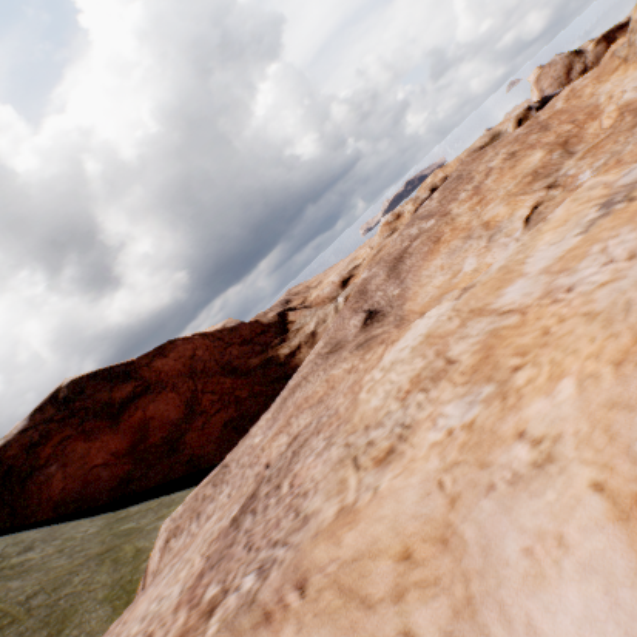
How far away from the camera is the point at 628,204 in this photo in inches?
263

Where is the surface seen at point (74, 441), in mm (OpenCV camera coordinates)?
(-11900, 5891, 24940)

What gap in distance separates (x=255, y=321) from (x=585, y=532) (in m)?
33.9

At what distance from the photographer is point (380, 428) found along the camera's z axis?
7321 mm

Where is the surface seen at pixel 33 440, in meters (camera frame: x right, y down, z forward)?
(-13.88, 5.79, 24.85)

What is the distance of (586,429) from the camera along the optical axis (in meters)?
4.17

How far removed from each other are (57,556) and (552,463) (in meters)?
17.3

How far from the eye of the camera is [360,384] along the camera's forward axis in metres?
9.38

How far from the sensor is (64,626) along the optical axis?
12207 mm

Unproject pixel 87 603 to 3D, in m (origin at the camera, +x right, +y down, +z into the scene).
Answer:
(-5.63, 6.85, 12.83)

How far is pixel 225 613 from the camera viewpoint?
568 centimetres

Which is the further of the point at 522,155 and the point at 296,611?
the point at 522,155

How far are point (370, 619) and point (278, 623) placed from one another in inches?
43.6

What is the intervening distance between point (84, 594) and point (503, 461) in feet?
42.2

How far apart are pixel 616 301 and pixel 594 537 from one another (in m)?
2.86

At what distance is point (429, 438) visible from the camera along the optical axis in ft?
19.8

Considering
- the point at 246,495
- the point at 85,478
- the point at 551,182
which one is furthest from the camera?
the point at 85,478

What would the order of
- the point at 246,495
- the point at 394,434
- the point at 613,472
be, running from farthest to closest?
the point at 246,495
the point at 394,434
the point at 613,472

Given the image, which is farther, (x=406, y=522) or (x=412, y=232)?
(x=412, y=232)

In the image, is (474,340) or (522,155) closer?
(474,340)

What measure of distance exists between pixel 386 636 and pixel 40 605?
12941 millimetres

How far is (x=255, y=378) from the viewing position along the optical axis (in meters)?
28.5

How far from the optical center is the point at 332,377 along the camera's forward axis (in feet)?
39.2
